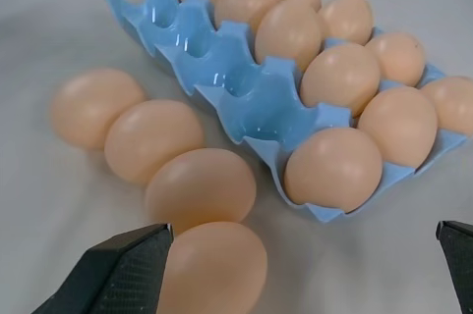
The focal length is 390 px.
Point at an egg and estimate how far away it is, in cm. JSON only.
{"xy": [88, 101], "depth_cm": 18.7}
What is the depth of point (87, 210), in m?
0.20
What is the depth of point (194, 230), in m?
0.15
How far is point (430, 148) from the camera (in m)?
0.21
